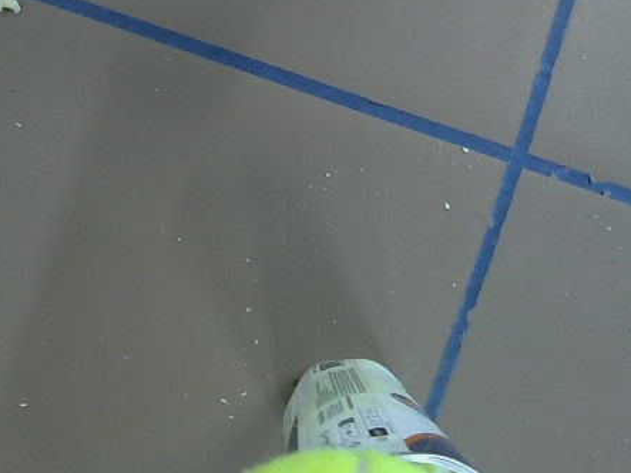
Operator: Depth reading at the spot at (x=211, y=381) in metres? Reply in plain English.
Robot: It's roughly 0.415 metres from the lens.
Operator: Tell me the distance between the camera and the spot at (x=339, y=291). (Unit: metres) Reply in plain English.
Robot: It's roughly 0.418 metres from the lens.
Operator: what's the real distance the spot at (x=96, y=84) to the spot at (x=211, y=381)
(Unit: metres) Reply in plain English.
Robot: About 0.202 metres apart.
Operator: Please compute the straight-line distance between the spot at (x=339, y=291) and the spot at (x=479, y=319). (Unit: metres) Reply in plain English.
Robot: That's roughly 0.090 metres.
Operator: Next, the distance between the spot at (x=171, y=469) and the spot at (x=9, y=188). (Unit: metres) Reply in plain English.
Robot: Close to 0.204 metres.
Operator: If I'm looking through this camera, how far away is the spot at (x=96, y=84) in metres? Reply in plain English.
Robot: Estimated at 0.415 metres.
